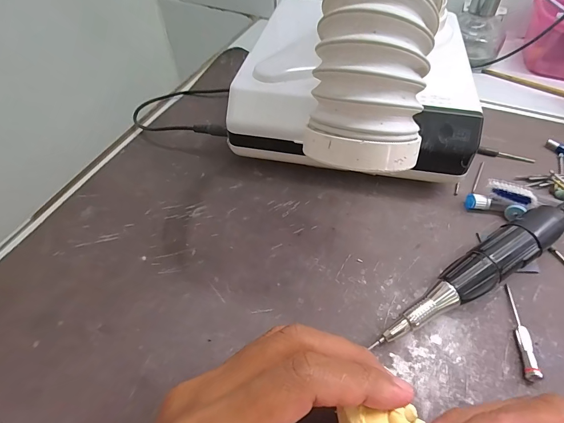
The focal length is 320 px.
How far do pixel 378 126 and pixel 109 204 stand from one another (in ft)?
0.73

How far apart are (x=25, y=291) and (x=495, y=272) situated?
304mm

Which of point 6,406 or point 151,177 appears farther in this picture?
point 151,177

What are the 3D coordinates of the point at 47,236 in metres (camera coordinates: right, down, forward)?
(-0.174, 0.019, 0.257)

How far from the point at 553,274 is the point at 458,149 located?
0.11m

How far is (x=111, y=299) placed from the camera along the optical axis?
224mm

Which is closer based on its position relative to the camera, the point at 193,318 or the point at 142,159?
the point at 193,318

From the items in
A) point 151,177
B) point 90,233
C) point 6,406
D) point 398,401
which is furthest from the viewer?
point 151,177

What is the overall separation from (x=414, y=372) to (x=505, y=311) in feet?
0.25

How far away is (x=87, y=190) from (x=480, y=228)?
1.051 ft

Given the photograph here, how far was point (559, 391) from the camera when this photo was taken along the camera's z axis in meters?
0.17

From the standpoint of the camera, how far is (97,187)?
0.934 ft

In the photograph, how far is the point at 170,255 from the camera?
0.790 ft

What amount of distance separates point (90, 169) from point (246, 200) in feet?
0.47

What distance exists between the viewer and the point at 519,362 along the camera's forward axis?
7.16 inches

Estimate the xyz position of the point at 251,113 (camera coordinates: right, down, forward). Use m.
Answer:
(-0.023, -0.077, 0.257)

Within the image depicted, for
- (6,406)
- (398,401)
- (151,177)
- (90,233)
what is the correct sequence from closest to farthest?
(398,401) → (6,406) → (90,233) → (151,177)

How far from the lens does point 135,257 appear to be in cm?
24.1

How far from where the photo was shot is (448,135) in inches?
8.90

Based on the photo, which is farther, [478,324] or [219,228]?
[219,228]

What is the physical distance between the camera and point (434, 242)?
235 millimetres

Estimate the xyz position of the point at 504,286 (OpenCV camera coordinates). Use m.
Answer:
(0.154, 0.052, 0.211)

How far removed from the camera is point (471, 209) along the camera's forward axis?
252 mm
